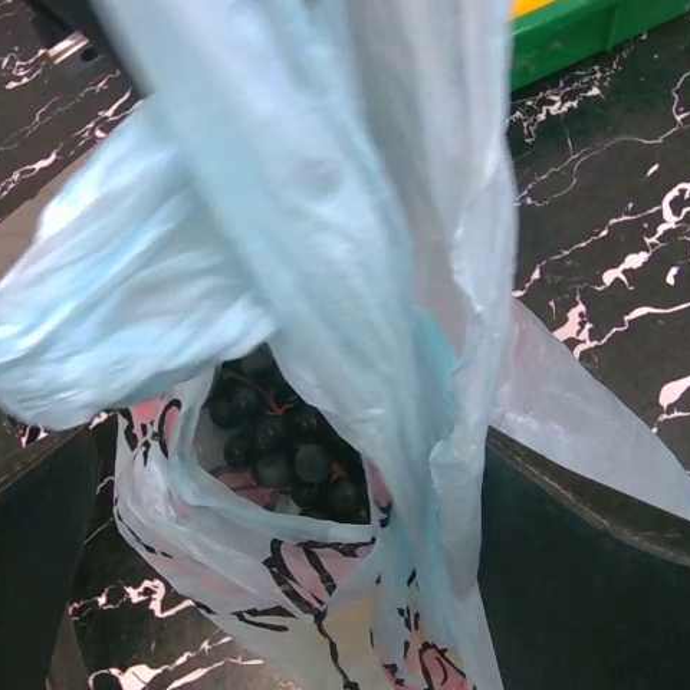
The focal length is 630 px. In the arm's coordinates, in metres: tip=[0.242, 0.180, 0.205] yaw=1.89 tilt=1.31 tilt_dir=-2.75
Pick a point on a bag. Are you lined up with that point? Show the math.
Bag: at (283, 216)
Spot straight below the gripper: (274, 431)
Gap right in the image: about 0.018 m
Gap up in the image: about 0.010 m
Image right, in the arm's axes = (cos(yaw), sin(yaw)) = (cos(1.89), sin(1.89)) = (-0.314, 0.949)
Image up, in the arm's axes = (-sin(yaw), cos(yaw)) = (-0.949, -0.314)
Move = gap right * image right + gap up * image up = 0.018 * (-0.314, 0.949) + 0.010 * (-0.949, -0.314) = (-0.015, 0.014) m
Goal = tip + move = (0.242, 0.180) + (-0.015, 0.014) = (0.227, 0.194) m
Distance to move = sqrt((-0.015)^2 + 0.014^2) = 0.021 m
Lined up (within 0.02 m)? 0.021 >= 0.02, so no
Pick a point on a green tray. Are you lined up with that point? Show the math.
Green tray: at (571, 29)
Spot straight below the gripper: (274, 431)
Gap right in the image: about 0.143 m
Gap up in the image: about 0.276 m
Image right, in the arm's axes = (cos(yaw), sin(yaw)) = (cos(1.89), sin(1.89)) = (-0.314, 0.949)
Image up, in the arm's axes = (-sin(yaw), cos(yaw)) = (-0.949, -0.314)
Move = gap right * image right + gap up * image up = 0.143 * (-0.314, 0.949) + 0.276 * (-0.949, -0.314) = (-0.307, 0.049) m
Goal = tip + move = (0.242, 0.180) + (-0.307, 0.049) = (-0.065, 0.229) m
Distance to move = sqrt((-0.307)^2 + 0.049^2) = 0.311 m
Lined up (within 0.02 m)? 0.311 >= 0.02, so no
